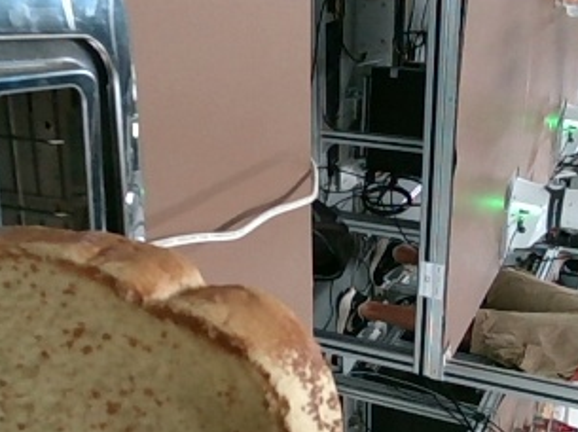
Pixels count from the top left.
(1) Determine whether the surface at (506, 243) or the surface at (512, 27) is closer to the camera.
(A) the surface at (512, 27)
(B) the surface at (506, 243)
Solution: A
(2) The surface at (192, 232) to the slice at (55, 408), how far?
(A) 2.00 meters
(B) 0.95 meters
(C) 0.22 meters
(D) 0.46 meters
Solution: D
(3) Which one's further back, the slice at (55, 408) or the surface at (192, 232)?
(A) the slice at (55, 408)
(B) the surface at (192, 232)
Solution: B
